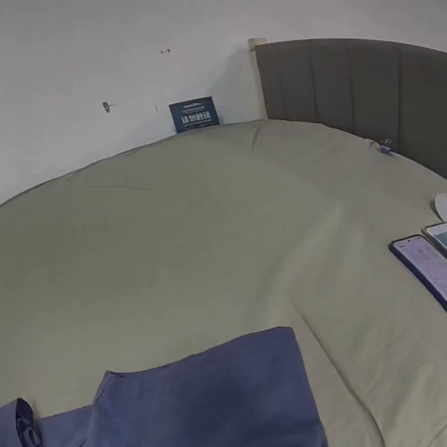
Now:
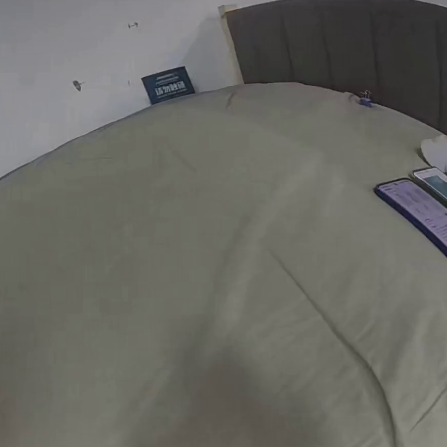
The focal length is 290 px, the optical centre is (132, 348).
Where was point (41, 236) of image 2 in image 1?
[71, 262]
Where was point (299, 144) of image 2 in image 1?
[322, 193]
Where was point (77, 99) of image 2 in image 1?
[105, 120]
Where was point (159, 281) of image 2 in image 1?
[190, 323]
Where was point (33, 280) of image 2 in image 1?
[65, 306]
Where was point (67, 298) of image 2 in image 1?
[100, 329]
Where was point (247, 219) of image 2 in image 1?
[273, 269]
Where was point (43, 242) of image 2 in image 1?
[74, 268]
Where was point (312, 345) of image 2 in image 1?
[325, 395]
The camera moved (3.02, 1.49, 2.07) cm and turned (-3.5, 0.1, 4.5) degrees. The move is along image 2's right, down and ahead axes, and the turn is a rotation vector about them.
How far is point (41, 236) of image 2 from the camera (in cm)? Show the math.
Match in image 1: (71, 262)
Lens distortion: too large to triangulate
Depth ~ 39.8 cm
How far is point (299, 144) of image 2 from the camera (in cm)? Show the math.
Match in image 1: (322, 193)
Lens distortion: too large to triangulate
Depth ~ 31.8 cm
